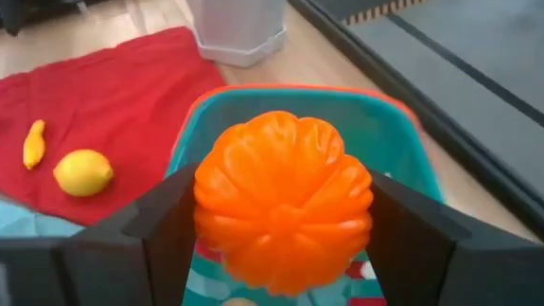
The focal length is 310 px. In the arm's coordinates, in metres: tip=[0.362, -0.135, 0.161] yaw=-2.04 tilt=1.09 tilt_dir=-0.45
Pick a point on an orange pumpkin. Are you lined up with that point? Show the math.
Orange pumpkin: pixel (280, 201)
Spot straight below the gripper: (275, 187)
Offset right in the picture ≈ 0.001 m
Offset up in the picture ≈ -0.017 m
Picture right, in the arm's axes = (cos(yaw), sin(yaw)) = (cos(-2.04), sin(-2.04)) = (-0.452, -0.892)
Picture up, in the arm's axes = (-sin(yaw), cos(yaw)) = (0.892, -0.452)
Move = offset right × picture right + offset up × picture up = 0.001 × (-0.452, -0.892) + (-0.017) × (0.892, -0.452) = (-0.016, 0.007) m
Goal = tip + move = (0.362, -0.135) + (-0.016, 0.007) = (0.346, -0.128) m
Distance to move = √((-0.016)² + 0.007²) = 0.017 m
Lined up (within 0.02 m)? 0.017 < 0.02, so yes
